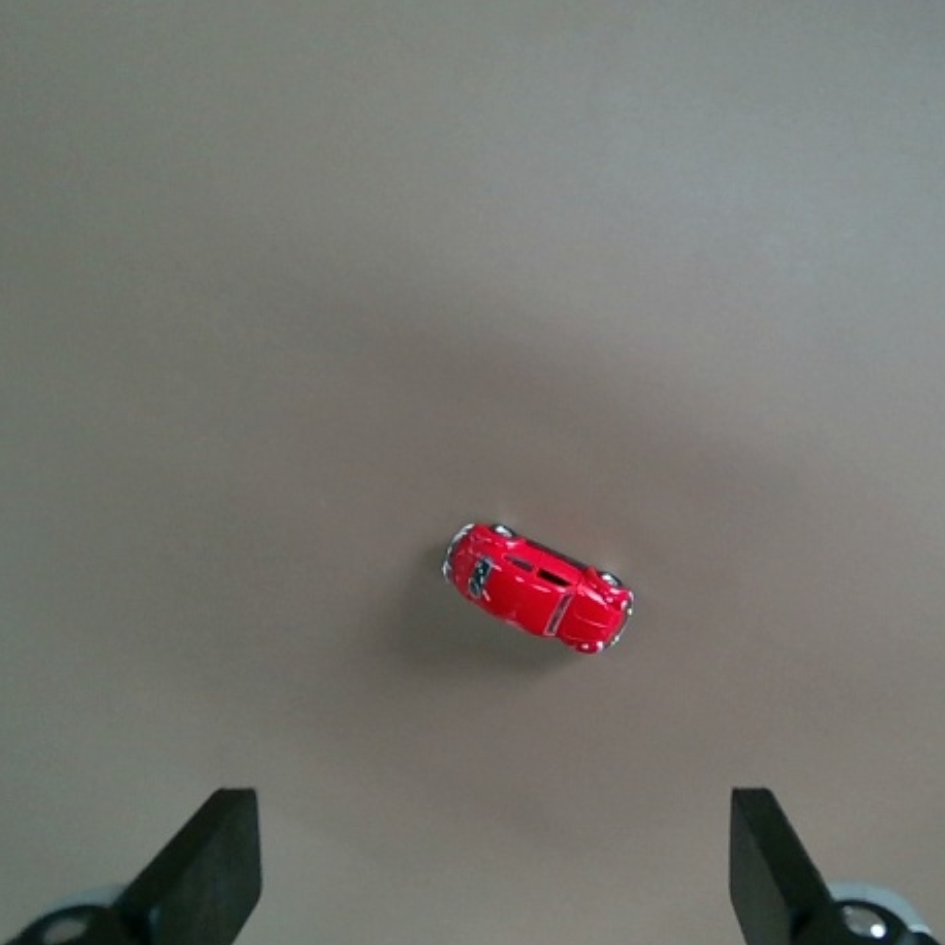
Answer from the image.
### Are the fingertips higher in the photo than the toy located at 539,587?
no

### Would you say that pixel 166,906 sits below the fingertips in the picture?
yes

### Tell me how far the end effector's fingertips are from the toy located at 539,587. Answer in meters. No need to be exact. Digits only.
0.28

